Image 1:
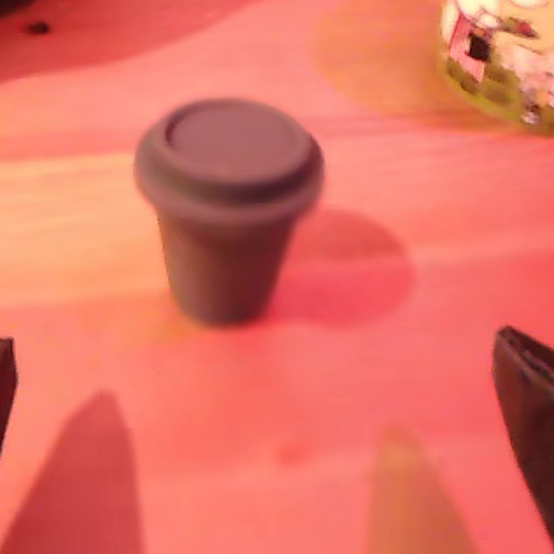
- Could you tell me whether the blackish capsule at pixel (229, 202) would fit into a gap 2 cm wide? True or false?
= False
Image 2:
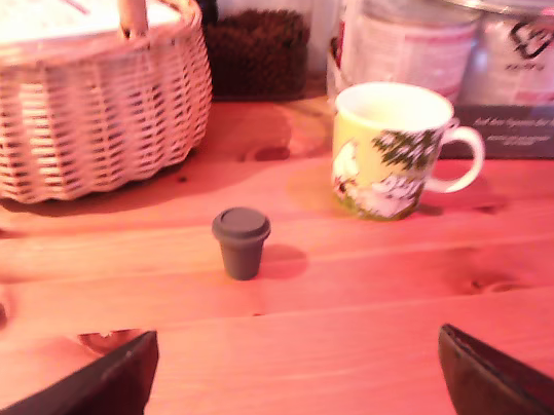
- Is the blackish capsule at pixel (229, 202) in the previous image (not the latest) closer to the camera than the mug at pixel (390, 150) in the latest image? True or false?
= True
